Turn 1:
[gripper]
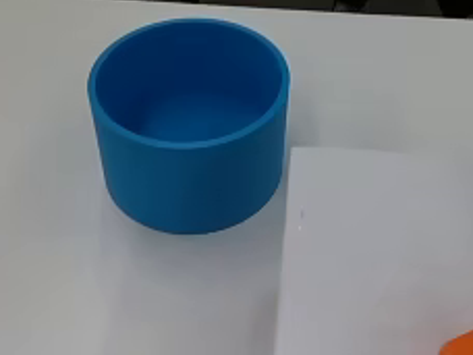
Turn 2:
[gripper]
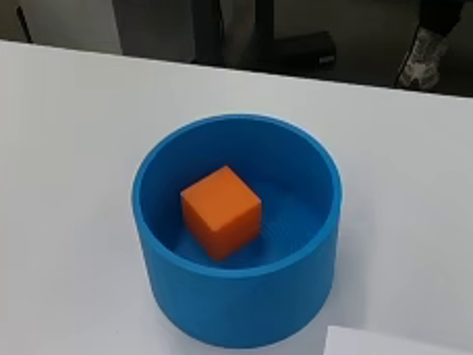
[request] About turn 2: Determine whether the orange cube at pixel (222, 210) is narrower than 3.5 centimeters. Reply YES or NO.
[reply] NO
